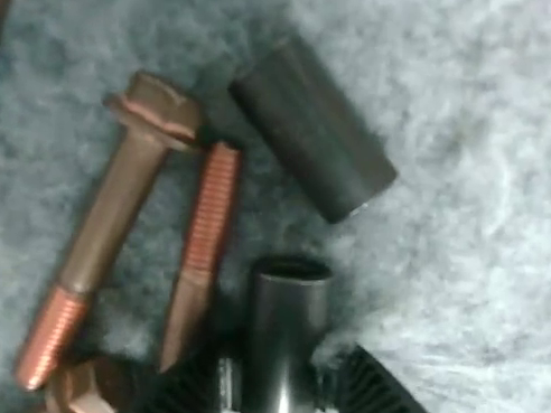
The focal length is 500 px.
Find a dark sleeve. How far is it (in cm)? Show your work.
Position in the image: (286, 306)
Edges: (241, 337), (314, 347)
Span in the image = √((314 - 241)² + (347 - 337)²) = 74 px
Physical span ≈ 1.6 cm
Distance = focal length × physical span / span in the image = 500 × 1.6 / 74 = 10.8 cm
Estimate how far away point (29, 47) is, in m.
0.106
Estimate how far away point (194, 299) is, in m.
0.114
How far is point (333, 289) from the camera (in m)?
0.120
